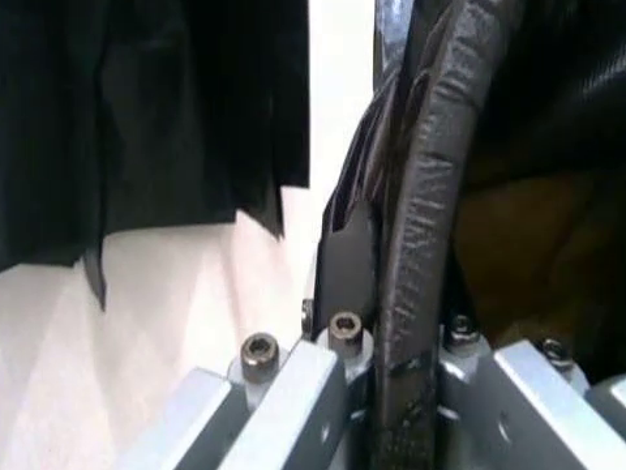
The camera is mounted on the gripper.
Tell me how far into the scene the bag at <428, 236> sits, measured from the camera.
9.2 centimeters
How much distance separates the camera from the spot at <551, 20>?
11.4 centimeters
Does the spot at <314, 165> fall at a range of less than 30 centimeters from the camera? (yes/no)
No
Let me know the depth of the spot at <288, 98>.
40.7 centimeters
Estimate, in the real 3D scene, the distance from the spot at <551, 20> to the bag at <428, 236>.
6.5 centimeters
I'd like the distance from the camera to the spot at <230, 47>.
34.8 centimeters
